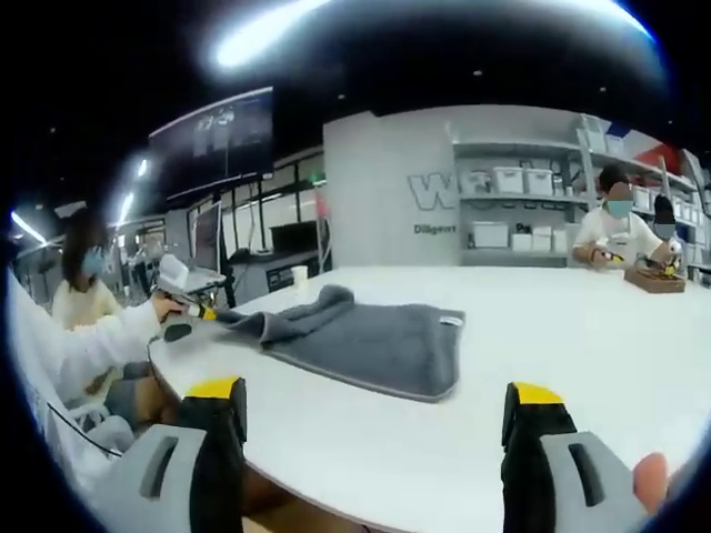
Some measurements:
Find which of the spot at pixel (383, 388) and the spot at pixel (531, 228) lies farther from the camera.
spot at pixel (531, 228)
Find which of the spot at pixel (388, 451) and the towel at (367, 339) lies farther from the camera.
towel at (367, 339)
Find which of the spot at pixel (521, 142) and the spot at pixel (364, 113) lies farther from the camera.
spot at pixel (364, 113)
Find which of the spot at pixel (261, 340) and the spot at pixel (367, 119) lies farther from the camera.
spot at pixel (367, 119)
